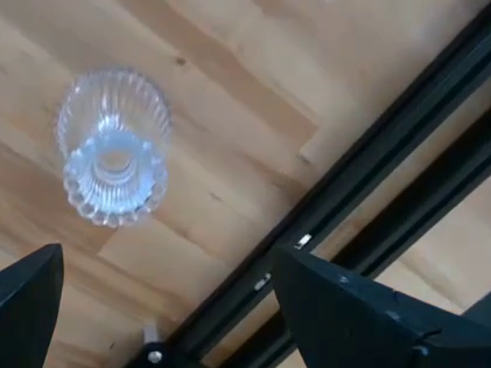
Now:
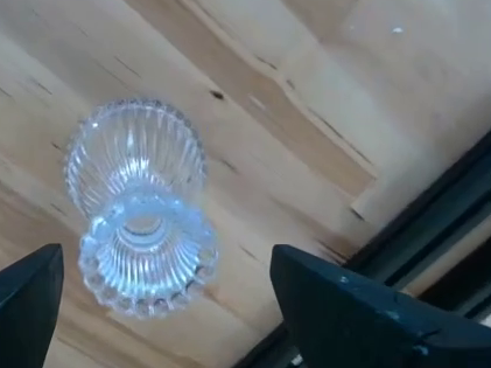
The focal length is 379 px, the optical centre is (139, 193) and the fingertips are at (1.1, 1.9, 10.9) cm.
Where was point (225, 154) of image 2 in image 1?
[189, 111]
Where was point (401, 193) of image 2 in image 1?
[341, 139]
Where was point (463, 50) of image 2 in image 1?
[383, 17]
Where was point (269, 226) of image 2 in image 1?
[231, 173]
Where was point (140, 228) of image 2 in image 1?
[114, 167]
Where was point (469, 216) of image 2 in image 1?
[392, 157]
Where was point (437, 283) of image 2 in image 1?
[376, 219]
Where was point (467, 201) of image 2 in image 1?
[391, 144]
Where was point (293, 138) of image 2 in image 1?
[245, 95]
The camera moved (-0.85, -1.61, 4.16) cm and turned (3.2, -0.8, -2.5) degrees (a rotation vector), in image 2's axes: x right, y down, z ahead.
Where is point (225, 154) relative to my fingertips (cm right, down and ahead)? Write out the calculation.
In image 1: (189, 111)
Lens distortion: small
With the camera's turn undone = (189, 111) rotated by (-3.2, 0.8, 2.5) degrees = (197, 135)
Disparity in x = 197 - 225 = -28 px
Pixels from centre = 197 - 139 = 58 px
Depth = (focal length · move right - pixels from centre · move ahead) / disparity = (379 · (-0.85) - 58 · 4.16) / (-28) = (-322.15 - 241.28) / (-28) = -563.43 / (-28) = 20.1 cm
Right of the camera = (x - centre x) · depth / focal length = (225 - 139) · 20.1 / 379 = 4.6 cm
Down from the camera = (y - centre y) · depth / focal length = (154 - 193) · 20.1 / 379 = -2.1 cm
From the fingertips = (right, down, depth) - fingertips = (4.6, -2.1, 20.1) - (1.1, 1.9, 10.9) = (3.5, -4.0, 9.2) cm
Between the fingers? no
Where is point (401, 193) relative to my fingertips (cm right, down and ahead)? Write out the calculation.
In image 1: (341, 139)
Lens distortion: small
With the camera's turn undone = (341, 139) rotated by (-3.2, 0.8, 2.5) degrees = (348, 169)
Disparity in x = 348 - 401 = -53 px
Pixels from centre = 348 - 139 = 209 px
Depth = (focal length · move right - pixels from centre · move ahead) / disparity = (379 · (-0.85) - 209 · 4.16) / (-53) = (-322.15 - 869.44) / (-53) = -1191.59 / (-53) = 22.5 cm
Right of the camera ≈ 15.8 cm
Down from the camera ≈ 0.0 cm
From the fingertips = (right, down, depth) - fingertips = (15.8, 0.0, 22.5) - (1.1, 1.9, 10.9) = (14.7, -1.9, 11.6) cm
Between the fingers? no
